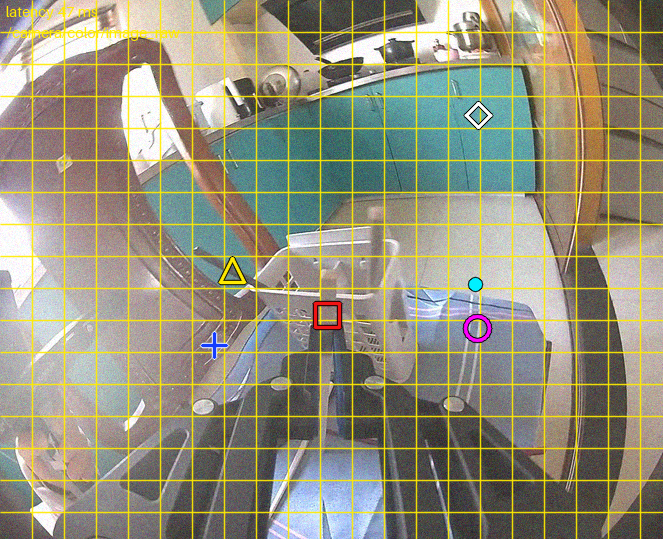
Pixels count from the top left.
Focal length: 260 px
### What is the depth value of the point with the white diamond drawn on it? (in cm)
93.6 centimetres.

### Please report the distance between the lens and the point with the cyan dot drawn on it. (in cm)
83.8 centimetres.

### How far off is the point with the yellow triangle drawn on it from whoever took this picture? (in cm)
23.5 centimetres.

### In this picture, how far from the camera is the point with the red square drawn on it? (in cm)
11.2 centimetres.

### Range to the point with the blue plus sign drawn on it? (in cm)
31.4 centimetres.

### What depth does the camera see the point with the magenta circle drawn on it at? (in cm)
26.7 centimetres.

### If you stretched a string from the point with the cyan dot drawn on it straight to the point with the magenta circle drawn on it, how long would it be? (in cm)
67.7 centimetres.

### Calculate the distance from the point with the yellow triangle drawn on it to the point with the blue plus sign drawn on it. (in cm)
14.5 centimetres.

